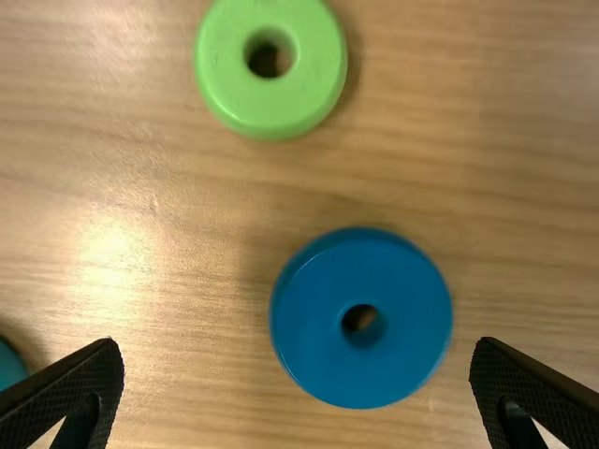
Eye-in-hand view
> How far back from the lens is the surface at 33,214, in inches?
Maybe 5.7 in.
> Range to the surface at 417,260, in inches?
Its depth is about 5.0 in.
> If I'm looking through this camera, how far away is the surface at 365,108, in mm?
Looks like 140 mm.
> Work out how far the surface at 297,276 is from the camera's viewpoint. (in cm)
Around 12.7 cm.
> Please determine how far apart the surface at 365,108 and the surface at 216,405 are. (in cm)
Looks like 13.6 cm.
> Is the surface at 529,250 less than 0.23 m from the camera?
yep
